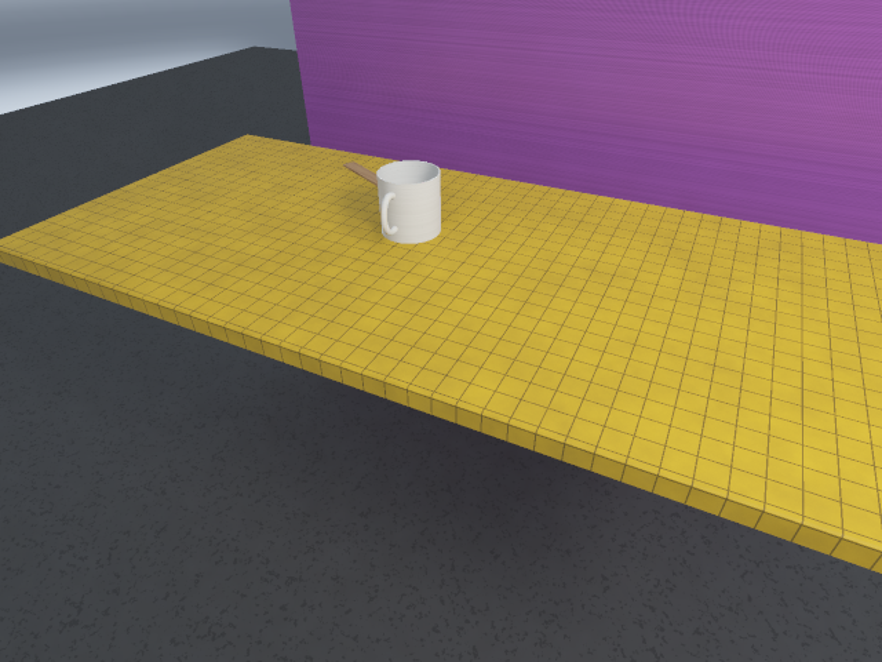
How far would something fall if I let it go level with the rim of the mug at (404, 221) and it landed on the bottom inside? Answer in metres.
0.092

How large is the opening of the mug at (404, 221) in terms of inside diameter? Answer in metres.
0.092

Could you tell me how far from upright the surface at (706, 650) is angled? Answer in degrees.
90

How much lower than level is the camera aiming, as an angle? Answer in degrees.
37

